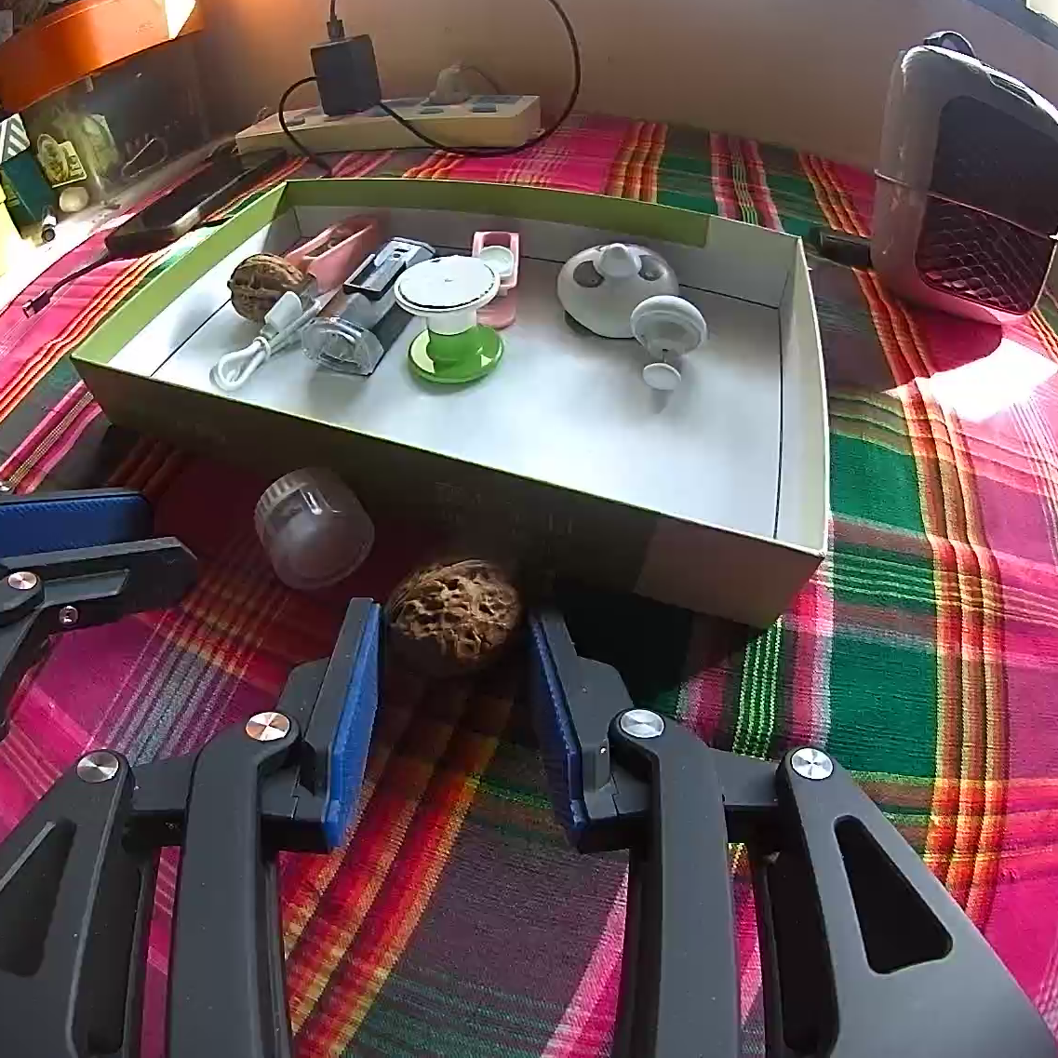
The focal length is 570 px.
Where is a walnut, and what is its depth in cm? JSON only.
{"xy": [455, 618], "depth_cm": 10.9}
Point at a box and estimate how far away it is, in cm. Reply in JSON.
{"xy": [731, 584], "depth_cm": 11.5}
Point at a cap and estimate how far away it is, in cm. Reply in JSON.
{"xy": [314, 526], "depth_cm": 13.0}
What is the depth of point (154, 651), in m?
0.138
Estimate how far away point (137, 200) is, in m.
0.436
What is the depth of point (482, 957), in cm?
8.4
